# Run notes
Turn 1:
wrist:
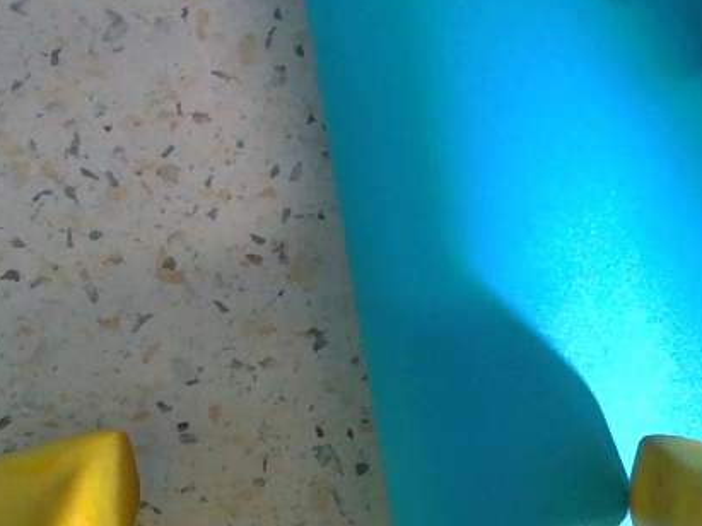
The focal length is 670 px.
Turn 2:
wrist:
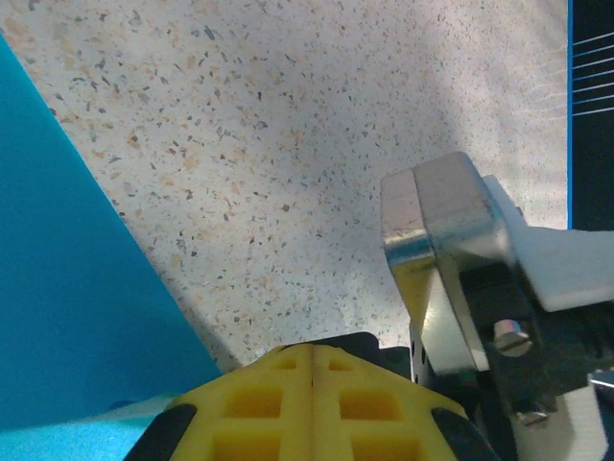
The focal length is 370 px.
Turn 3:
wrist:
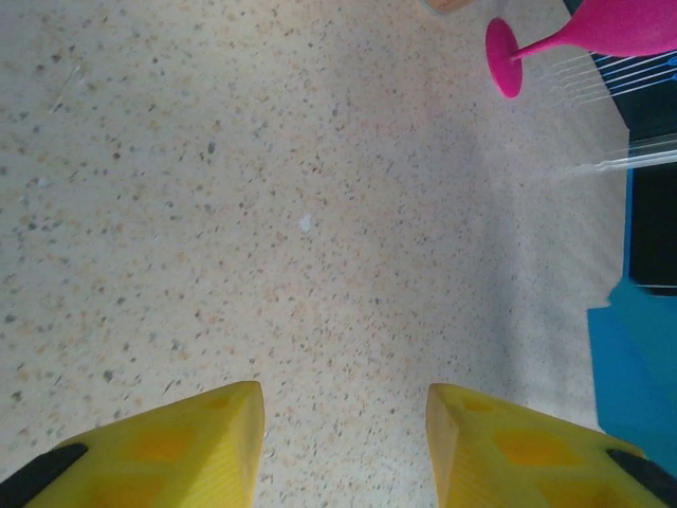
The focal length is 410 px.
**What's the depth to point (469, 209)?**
34.5 centimetres.

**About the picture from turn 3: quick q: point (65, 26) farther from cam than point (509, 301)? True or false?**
false

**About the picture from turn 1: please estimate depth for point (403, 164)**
That's 10.0 centimetres.

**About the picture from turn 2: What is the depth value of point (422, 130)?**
That's 24.8 centimetres.

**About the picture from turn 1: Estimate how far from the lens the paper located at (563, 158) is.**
Roughly 10.2 centimetres from the viewpoint.

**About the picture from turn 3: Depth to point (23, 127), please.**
14.2 centimetres.

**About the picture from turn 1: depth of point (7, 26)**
That's 10.2 centimetres.

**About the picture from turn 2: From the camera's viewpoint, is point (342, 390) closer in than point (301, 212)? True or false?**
true

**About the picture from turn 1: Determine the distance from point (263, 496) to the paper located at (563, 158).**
~7.0 centimetres

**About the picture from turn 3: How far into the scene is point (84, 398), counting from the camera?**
Depth: 15.2 centimetres.

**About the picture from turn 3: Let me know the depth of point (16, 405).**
Somewhere near 13.9 centimetres.

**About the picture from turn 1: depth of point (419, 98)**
I'd say 10.0 centimetres.

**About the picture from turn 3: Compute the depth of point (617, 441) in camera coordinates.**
Close to 6.7 centimetres.

